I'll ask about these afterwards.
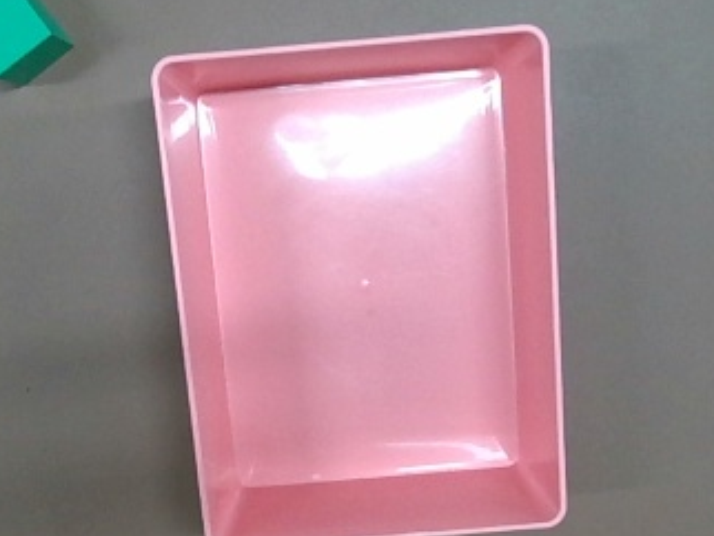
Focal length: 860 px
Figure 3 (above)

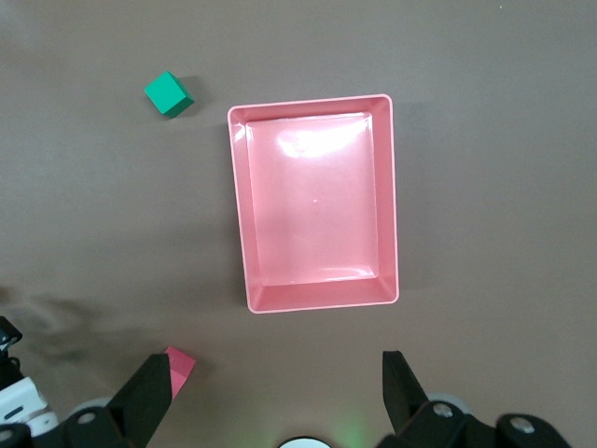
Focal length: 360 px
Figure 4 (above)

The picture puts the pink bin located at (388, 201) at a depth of 58 centimetres.
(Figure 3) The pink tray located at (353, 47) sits 54 centimetres from the camera.
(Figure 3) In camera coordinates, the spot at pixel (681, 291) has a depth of 64 centimetres.
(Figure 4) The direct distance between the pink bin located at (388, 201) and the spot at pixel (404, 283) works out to 18 centimetres.
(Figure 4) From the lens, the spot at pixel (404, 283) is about 67 centimetres away.
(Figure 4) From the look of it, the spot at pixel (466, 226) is 65 centimetres from the camera.
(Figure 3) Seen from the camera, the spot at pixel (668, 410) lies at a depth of 65 centimetres.
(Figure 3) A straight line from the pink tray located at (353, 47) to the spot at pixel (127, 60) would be 18 centimetres long.
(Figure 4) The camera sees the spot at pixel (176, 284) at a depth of 67 centimetres.
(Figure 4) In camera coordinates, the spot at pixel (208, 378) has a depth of 71 centimetres.
